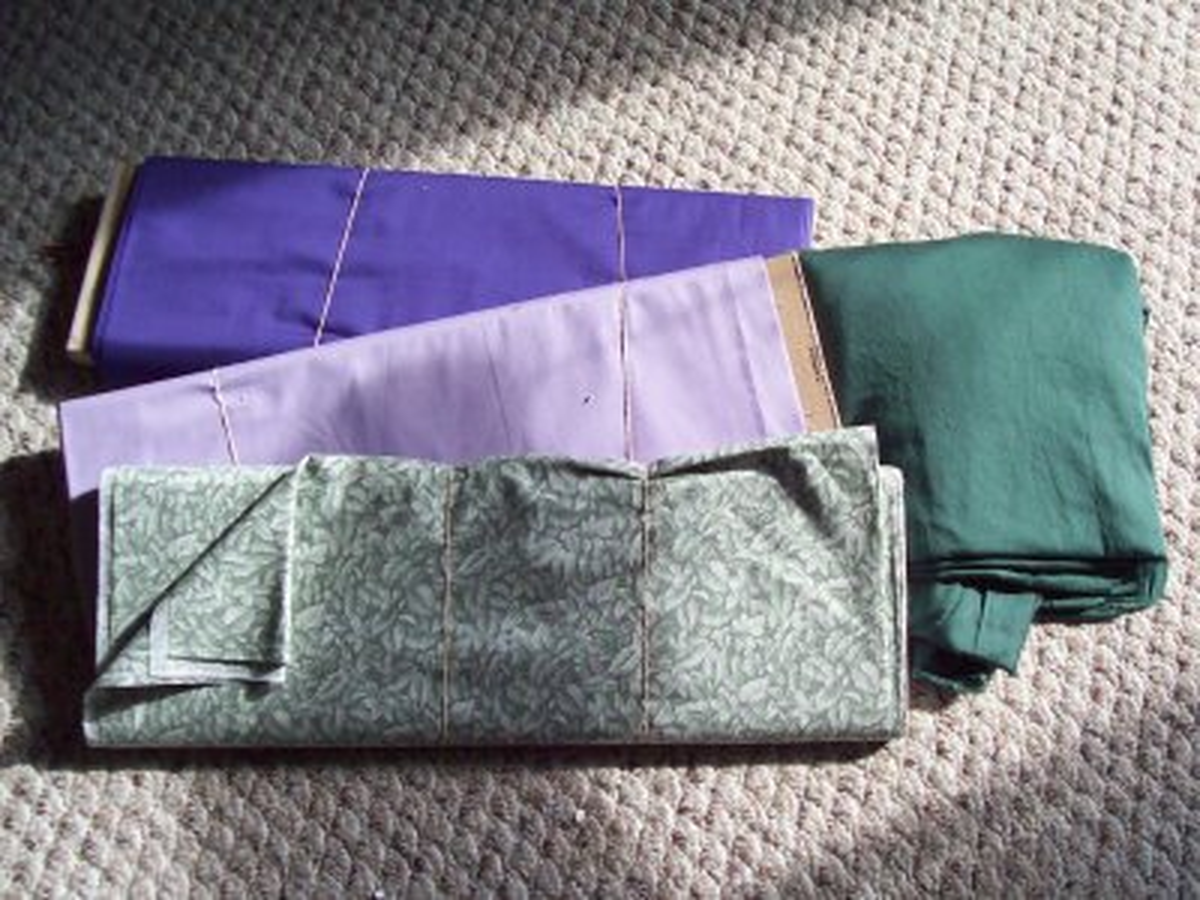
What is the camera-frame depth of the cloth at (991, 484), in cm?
97.2
